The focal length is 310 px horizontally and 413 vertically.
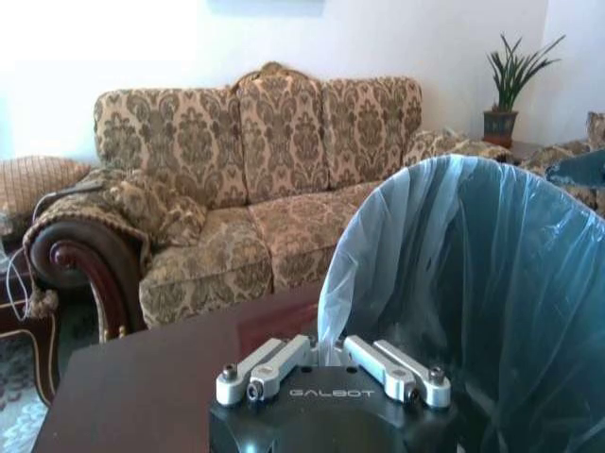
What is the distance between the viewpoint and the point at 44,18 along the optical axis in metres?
1.694

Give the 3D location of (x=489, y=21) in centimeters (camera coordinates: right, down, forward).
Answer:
(163.6, -139.8, 273.5)

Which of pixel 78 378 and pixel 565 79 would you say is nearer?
pixel 78 378

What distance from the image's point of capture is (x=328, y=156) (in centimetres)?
210.2

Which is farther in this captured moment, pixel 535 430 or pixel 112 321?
pixel 112 321

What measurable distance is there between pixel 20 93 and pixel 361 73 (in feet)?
7.161

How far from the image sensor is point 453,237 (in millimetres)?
253

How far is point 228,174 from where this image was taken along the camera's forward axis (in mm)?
1877

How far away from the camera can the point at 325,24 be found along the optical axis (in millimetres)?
2239

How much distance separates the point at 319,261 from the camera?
146.5 centimetres

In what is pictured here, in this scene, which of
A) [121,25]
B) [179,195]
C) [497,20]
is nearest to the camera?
[179,195]

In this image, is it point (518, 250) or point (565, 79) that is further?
point (565, 79)

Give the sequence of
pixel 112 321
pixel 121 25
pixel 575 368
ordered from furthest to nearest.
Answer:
pixel 121 25 > pixel 112 321 > pixel 575 368

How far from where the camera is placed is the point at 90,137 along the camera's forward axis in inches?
74.44

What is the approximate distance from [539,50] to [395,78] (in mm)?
1893

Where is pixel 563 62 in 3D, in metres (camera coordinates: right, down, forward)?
(2.388, -1.159, 2.838)

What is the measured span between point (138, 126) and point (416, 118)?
1.848 meters

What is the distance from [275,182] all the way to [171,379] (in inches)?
52.79

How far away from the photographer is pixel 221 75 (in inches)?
81.66

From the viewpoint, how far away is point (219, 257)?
4.470 feet

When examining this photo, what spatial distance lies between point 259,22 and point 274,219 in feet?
3.603

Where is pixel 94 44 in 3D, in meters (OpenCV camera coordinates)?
(-1.244, -0.812, 1.793)

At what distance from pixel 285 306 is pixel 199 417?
37.1cm
